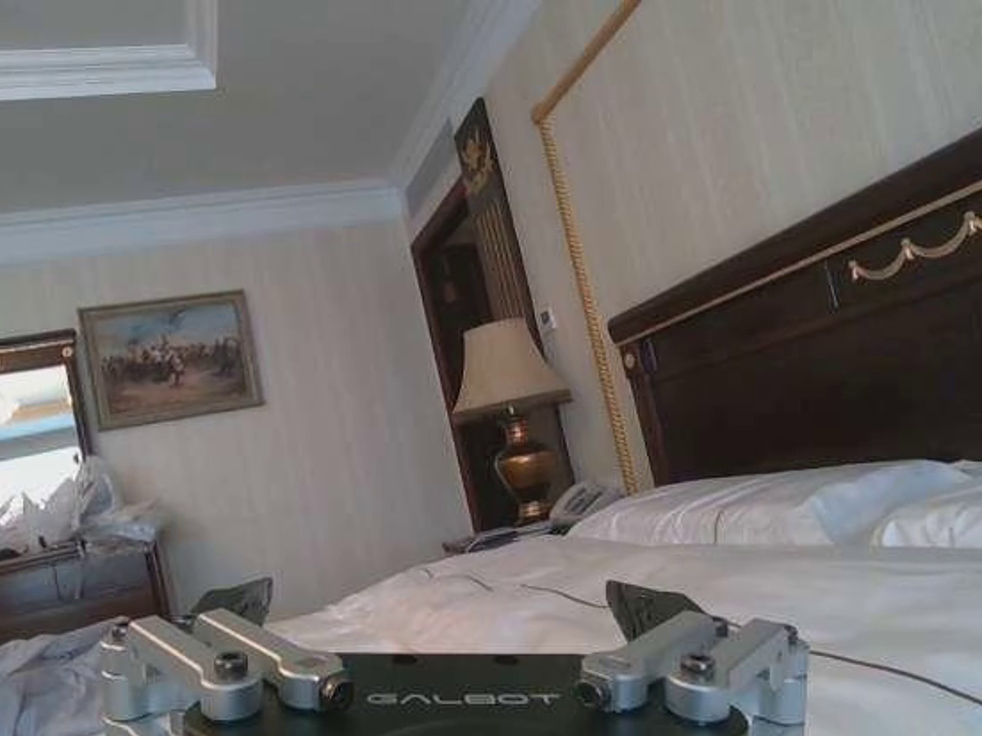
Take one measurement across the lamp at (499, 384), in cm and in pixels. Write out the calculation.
True span: about 59.5 cm
Edge pixels: (468, 330), (552, 473)
Apparent span = sqrt((552 - 468)^2 + (473 - 330)^2) = 166 px
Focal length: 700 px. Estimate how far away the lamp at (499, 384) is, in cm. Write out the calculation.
Distance = focal length * true span / apparent span = 700 * 59.5 / 166 = 250.9 cm
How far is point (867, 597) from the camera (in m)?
0.547
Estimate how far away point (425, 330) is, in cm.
388.6
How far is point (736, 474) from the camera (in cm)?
177.1
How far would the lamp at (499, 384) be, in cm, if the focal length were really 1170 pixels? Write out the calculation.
Distance = focal length * true span / apparent span = 1170 * 59.5 / 166 = 419.4 cm
